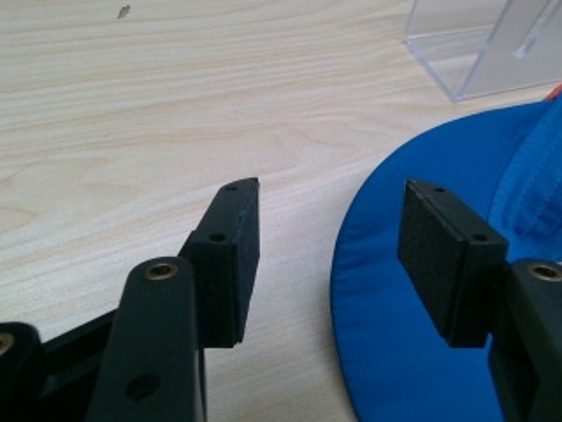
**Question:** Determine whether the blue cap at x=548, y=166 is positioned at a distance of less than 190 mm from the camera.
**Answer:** yes

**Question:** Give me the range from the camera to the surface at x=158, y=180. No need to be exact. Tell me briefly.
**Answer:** Somewhere near 177 mm.

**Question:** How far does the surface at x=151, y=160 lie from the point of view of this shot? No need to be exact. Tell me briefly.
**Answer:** Roughly 183 mm.

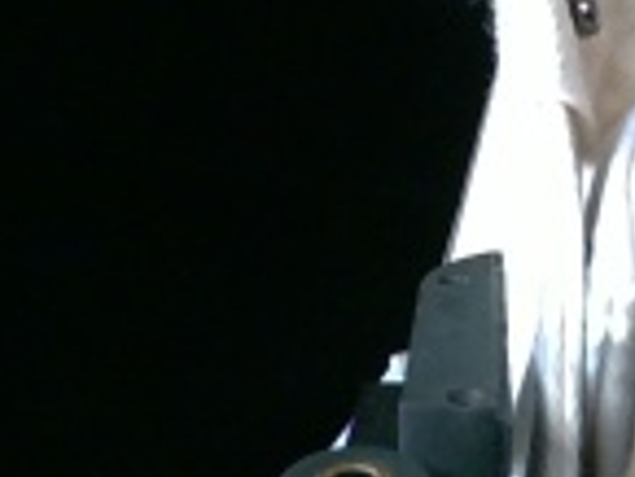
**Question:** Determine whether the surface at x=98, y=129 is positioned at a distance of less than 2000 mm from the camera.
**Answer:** yes

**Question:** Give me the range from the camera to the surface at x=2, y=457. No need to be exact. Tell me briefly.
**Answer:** Somewhere near 1215 mm.

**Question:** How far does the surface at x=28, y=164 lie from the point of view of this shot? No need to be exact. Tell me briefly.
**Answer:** Roughly 1141 mm.

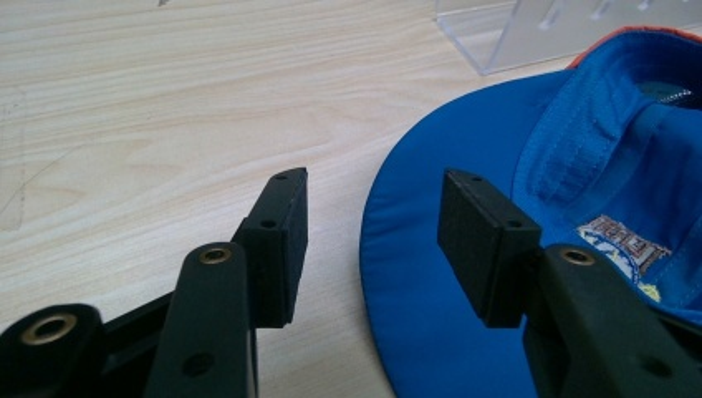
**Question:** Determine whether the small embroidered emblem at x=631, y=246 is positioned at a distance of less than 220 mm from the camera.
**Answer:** yes

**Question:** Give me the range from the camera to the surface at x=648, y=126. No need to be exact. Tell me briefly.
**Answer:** Somewhere near 163 mm.

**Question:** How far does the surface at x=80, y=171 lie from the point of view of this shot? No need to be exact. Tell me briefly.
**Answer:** Roughly 163 mm.

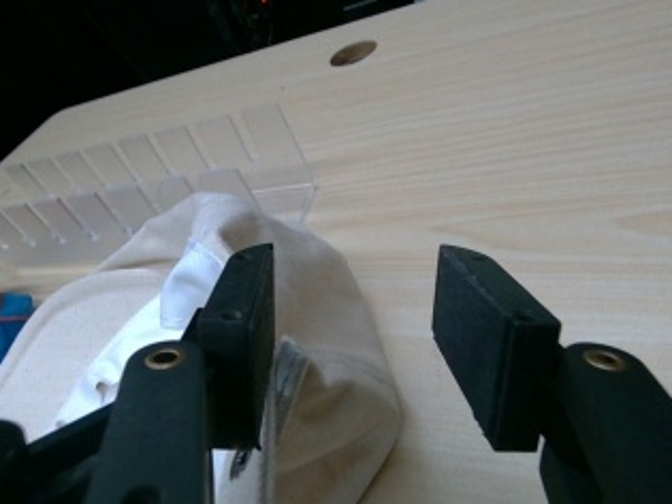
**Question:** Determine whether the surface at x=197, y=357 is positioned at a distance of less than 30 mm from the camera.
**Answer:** no

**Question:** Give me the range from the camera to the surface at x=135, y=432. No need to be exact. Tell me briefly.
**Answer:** Somewhere near 54 mm.

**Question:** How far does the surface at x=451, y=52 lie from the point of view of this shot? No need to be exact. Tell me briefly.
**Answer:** Roughly 397 mm.

